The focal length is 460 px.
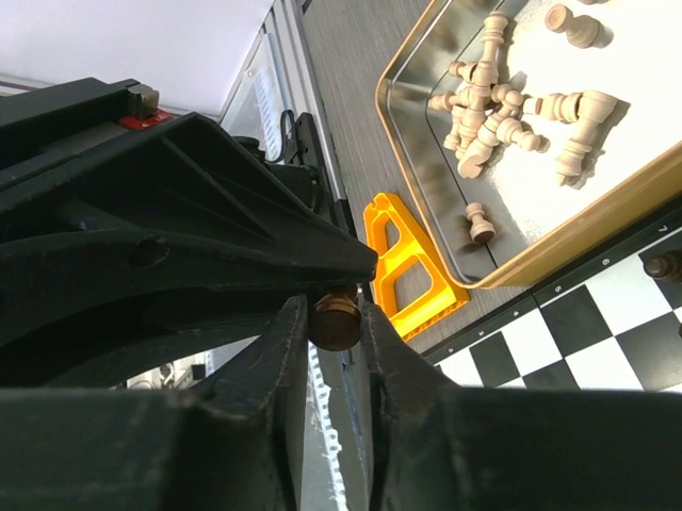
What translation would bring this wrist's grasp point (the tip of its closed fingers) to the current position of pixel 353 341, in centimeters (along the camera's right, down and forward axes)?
(0.6, 0.9, -0.8)

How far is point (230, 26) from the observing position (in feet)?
2.181

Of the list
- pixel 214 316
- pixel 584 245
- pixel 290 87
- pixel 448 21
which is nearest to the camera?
pixel 214 316

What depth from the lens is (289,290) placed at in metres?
0.150

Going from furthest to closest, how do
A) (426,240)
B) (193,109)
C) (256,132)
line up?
(193,109) > (256,132) > (426,240)

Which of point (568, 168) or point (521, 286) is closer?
point (568, 168)

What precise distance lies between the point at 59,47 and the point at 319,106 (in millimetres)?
401

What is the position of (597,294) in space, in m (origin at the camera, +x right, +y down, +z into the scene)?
(0.140, 0.021, 0.248)

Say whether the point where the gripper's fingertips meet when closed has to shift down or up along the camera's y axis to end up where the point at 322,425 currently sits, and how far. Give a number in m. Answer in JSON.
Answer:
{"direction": "down", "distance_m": 0.170}

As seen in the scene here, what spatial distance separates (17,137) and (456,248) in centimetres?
25.3

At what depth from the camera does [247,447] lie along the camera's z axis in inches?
1.95

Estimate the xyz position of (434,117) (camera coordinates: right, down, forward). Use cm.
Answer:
(7.5, -11.0, 36.7)

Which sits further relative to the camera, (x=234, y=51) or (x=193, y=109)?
(x=193, y=109)

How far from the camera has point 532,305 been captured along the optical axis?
0.925ft

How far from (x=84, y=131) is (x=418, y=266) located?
0.298m

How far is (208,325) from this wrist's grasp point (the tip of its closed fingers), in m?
0.040

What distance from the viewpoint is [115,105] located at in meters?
0.135

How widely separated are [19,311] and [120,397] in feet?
0.237

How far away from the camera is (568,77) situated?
0.905 ft

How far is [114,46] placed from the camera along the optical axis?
65.5 centimetres

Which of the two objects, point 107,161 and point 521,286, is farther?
point 521,286

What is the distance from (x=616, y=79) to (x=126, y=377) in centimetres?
27.9

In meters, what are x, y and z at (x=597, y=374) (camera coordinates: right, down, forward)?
(0.139, 0.065, 0.247)

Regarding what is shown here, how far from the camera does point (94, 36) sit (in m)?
0.635

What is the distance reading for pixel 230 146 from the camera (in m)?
0.155

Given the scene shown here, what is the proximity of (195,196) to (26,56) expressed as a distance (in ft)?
2.267

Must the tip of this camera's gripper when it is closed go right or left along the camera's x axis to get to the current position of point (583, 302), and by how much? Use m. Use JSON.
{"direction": "right", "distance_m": 0.137}
